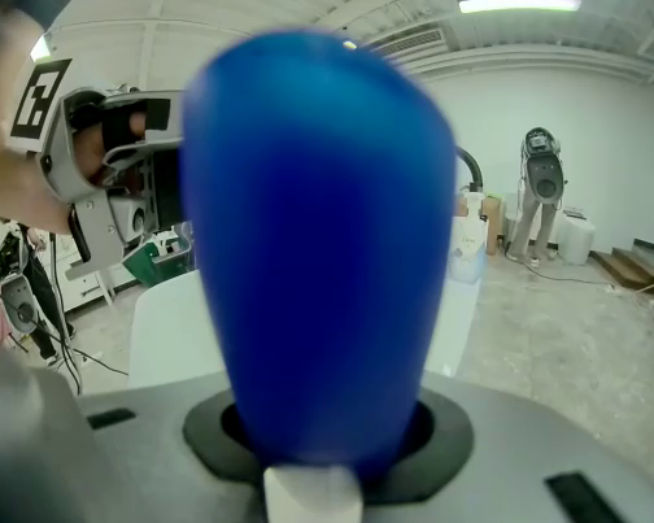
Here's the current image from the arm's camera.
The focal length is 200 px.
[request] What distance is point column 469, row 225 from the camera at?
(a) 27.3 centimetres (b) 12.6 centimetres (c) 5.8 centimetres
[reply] a
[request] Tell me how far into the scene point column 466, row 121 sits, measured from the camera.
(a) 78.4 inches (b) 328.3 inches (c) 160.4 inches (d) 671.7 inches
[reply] a
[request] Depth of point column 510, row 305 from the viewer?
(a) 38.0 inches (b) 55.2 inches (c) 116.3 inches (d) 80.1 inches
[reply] a
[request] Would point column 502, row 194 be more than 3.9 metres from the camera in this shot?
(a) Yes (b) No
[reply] b
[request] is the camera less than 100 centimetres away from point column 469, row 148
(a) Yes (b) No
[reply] b
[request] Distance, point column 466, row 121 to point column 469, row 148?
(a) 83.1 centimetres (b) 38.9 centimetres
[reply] b
